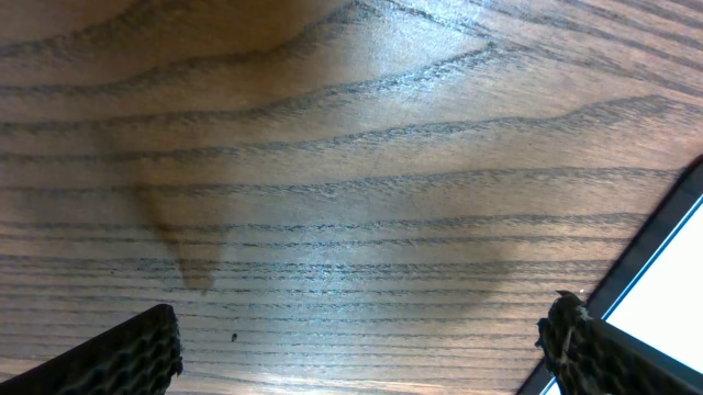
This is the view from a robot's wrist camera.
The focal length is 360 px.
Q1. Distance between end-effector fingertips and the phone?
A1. approximately 10.8 centimeters

